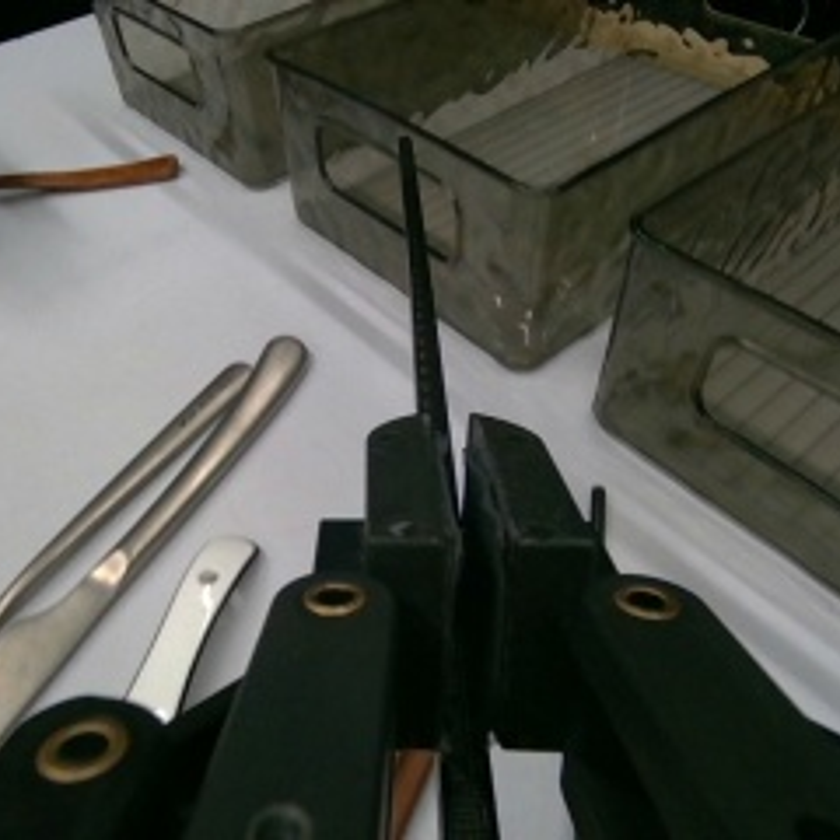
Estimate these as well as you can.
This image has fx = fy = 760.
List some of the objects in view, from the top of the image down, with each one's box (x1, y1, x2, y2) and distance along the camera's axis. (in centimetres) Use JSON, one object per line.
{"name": "gray transparent plastic bin", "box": [94, 0, 385, 189], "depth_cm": 35.4}
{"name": "silver metal handle utensil", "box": [126, 539, 256, 721], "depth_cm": 19.7}

